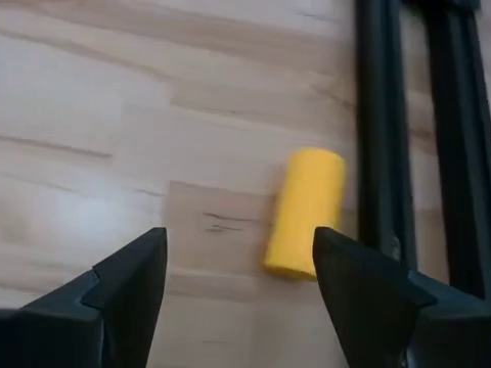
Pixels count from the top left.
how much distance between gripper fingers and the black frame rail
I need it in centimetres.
The gap is 13.4 cm.
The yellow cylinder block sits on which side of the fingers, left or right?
Right, I think.
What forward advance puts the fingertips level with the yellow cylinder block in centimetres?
Something like 4.4 cm.
